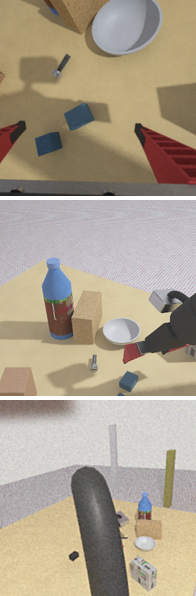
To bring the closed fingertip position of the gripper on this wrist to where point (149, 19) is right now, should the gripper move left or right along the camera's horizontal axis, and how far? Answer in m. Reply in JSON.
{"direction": "right", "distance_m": 0.091}

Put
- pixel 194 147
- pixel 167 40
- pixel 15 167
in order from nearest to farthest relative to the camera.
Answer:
1. pixel 194 147
2. pixel 167 40
3. pixel 15 167

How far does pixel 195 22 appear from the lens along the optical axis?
0.180 meters

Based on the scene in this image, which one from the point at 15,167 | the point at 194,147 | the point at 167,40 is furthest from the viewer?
the point at 15,167

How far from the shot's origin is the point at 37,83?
0.229 m

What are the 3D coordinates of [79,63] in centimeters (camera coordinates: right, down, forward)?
(-3.2, -6.1, 21.4)

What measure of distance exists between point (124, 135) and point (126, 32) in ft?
0.513

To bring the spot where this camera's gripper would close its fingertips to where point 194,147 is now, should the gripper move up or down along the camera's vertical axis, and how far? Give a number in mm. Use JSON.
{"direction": "down", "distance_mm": 33}

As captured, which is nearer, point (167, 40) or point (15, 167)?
point (167, 40)

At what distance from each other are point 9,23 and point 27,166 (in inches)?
12.47

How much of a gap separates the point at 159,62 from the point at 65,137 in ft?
0.591

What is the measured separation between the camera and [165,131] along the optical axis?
0.538 ft

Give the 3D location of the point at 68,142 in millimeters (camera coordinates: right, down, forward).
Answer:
(-47, 70, 193)

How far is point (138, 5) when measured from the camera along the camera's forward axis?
189 millimetres

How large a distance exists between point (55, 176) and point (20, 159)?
0.245ft

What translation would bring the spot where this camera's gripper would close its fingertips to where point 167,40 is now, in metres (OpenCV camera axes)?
(0.115, -0.109, 0.072)

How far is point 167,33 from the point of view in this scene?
18.6cm

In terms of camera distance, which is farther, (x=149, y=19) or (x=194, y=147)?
(x=149, y=19)

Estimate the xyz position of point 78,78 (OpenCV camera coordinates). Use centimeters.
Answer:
(-3.3, -3.2, 20.9)

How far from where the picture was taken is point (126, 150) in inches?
6.72

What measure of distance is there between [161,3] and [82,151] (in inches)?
10.01

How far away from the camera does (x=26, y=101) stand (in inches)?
8.97

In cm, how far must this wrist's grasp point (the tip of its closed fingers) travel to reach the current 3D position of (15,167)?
18.6

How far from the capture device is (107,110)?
0.613ft

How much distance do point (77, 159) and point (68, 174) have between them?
26 mm

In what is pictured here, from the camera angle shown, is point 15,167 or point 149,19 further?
point 15,167

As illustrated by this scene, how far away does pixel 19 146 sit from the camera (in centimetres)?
21.4
